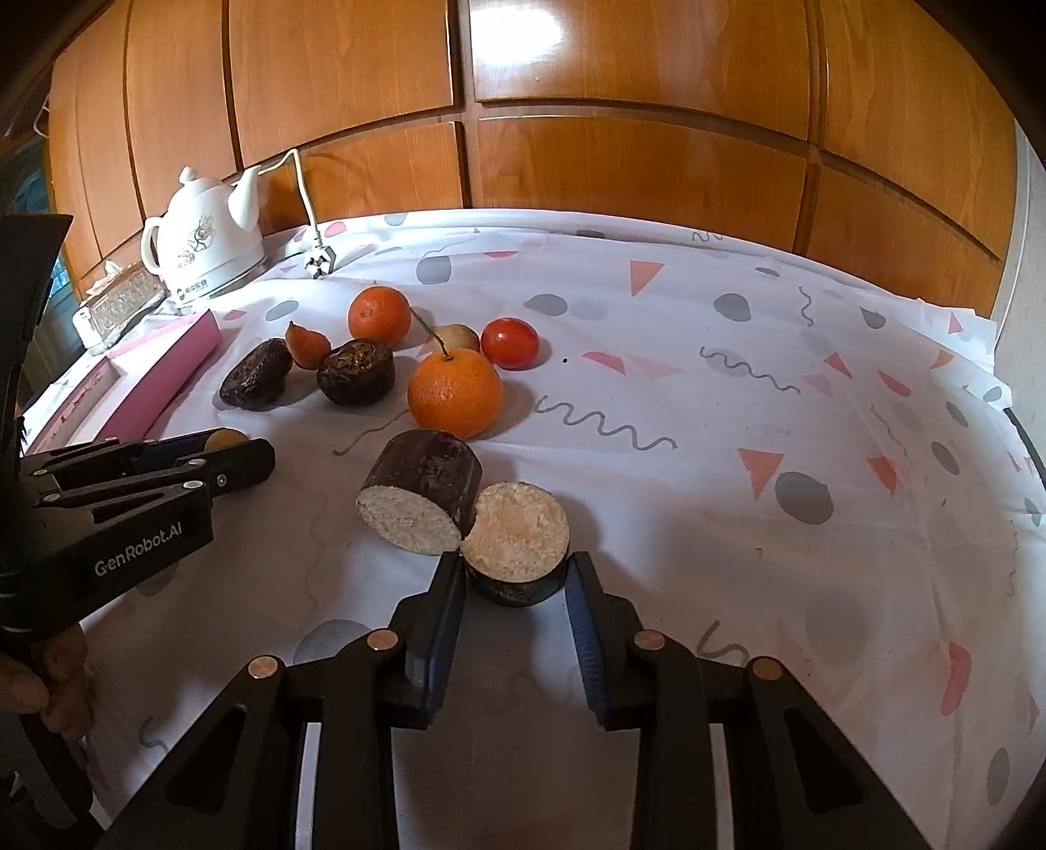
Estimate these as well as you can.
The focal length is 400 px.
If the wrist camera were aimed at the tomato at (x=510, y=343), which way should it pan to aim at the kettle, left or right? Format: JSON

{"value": "left"}

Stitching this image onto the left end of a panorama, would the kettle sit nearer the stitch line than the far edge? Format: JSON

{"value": "no"}

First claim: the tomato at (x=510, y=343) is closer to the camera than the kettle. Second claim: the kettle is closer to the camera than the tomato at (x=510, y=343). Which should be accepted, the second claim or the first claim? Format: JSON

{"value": "the first claim"}

